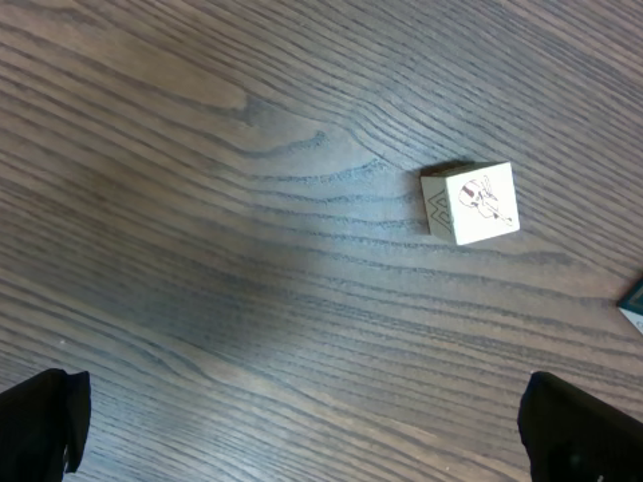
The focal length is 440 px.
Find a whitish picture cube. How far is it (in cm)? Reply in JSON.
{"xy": [469, 192], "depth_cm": 18.8}
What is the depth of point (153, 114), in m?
0.200
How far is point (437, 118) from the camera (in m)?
0.212
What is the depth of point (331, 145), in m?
0.209
